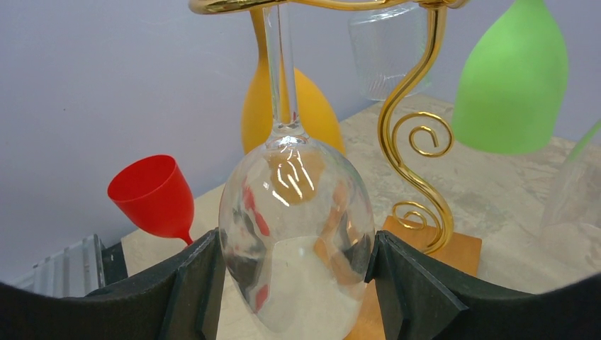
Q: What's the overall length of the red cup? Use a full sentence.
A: The span of the red cup along its longest direction is 10.7 cm.
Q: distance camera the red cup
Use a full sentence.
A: The red cup is at a depth of 34.2 cm.
